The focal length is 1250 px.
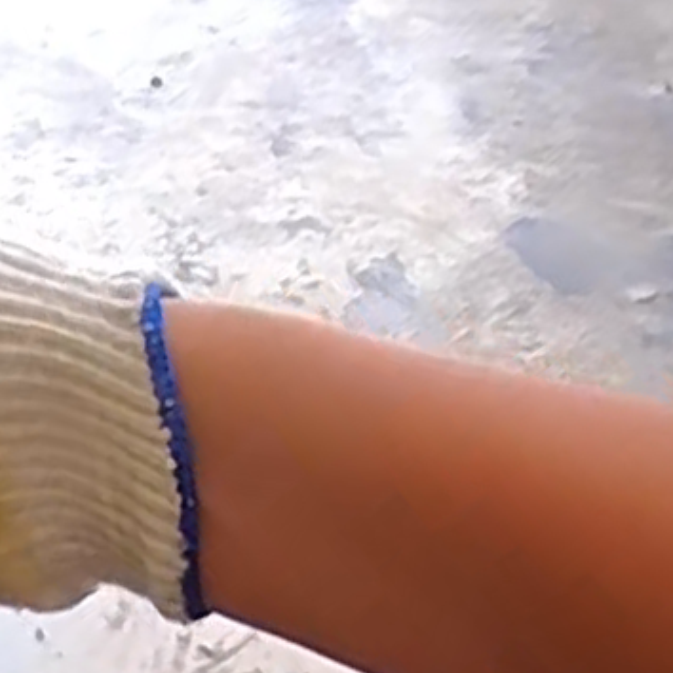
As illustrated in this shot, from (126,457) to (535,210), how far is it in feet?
3.913

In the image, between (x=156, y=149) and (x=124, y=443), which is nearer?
(x=124, y=443)

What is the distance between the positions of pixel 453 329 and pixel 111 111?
1.774 feet

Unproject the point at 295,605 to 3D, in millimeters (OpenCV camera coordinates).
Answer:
(-9, 60, 273)

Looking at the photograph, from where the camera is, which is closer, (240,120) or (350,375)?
(350,375)

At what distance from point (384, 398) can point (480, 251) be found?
1120 mm

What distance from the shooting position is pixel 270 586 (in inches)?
10.71

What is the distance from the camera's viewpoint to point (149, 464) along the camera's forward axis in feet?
0.866

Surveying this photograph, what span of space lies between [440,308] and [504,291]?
0.069 metres

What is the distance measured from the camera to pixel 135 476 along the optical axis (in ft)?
0.871

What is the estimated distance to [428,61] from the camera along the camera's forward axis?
5.395 ft

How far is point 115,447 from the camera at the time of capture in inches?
10.42

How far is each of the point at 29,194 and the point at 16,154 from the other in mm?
77

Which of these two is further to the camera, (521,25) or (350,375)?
(521,25)

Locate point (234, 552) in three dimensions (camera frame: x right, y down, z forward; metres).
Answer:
(-0.022, 0.047, 0.271)

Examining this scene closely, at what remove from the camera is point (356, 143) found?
1490 millimetres

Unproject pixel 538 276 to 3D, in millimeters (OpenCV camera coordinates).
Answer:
(214, -62, 1334)

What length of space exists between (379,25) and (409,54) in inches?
2.89

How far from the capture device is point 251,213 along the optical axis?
139.0 centimetres

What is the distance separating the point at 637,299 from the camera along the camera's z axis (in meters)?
1.319

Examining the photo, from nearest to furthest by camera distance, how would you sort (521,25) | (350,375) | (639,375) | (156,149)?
(350,375) < (639,375) < (156,149) < (521,25)

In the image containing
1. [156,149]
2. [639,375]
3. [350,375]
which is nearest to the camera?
[350,375]

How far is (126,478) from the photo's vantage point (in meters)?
0.266
